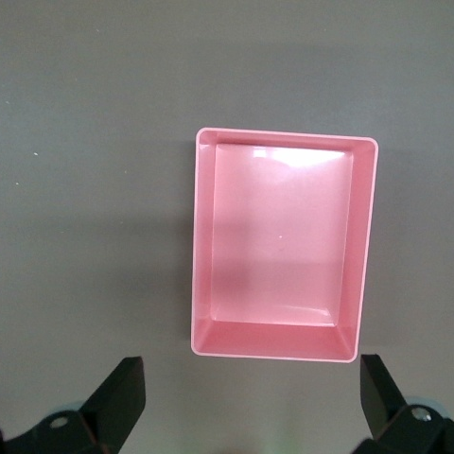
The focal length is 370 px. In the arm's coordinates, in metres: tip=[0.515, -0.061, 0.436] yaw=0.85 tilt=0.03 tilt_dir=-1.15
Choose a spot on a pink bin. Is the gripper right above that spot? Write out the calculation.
Pink bin: pixel (279, 236)
Spot straight below the gripper: (270, 225)
Offset right in the image ≈ 0.014 m
Offset up in the image ≈ -0.019 m
Image right, in the arm's axes = (cos(yaw), sin(yaw)) = (cos(0.85), sin(0.85)) = (0.660, 0.751)
Image up, in the arm's axes = (-sin(yaw), cos(yaw)) = (-0.751, 0.660)
Move = offset right * image right + offset up * image up = 0.014 * (0.660, 0.751) + (-0.019) * (-0.751, 0.660) = (0.024, -0.002) m
Target = tip + move = (0.515, -0.061) + (0.024, -0.002) = (0.539, -0.063) m
Length of the move = sqrt(0.024^2 + (-0.002)^2) = 0.024 m
Lined up (within 0.02 m)? 0.024 >= 0.02, so no
